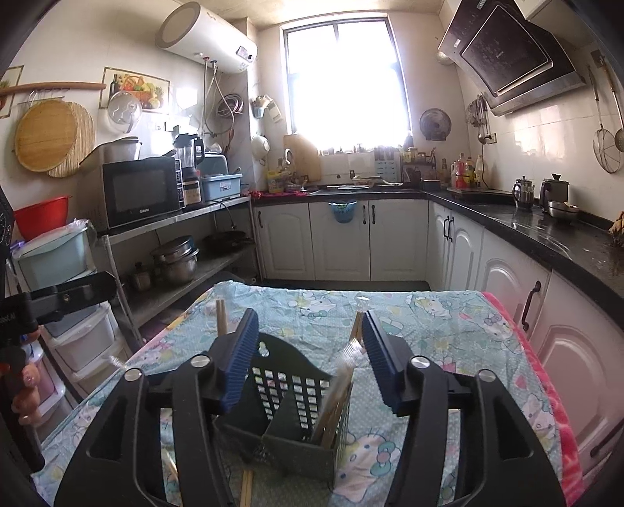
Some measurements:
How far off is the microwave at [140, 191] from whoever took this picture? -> 79 cm.
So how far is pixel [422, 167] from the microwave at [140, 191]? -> I get 196 cm.
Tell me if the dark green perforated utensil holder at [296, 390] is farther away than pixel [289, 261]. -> No.
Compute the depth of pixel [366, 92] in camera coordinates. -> It's about 180 cm away.
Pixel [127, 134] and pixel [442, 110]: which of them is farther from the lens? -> Pixel [442, 110], I'd say.
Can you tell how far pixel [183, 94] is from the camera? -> Roughly 130 cm.
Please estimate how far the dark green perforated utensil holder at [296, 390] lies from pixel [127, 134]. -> Roughly 145 cm in a straight line.
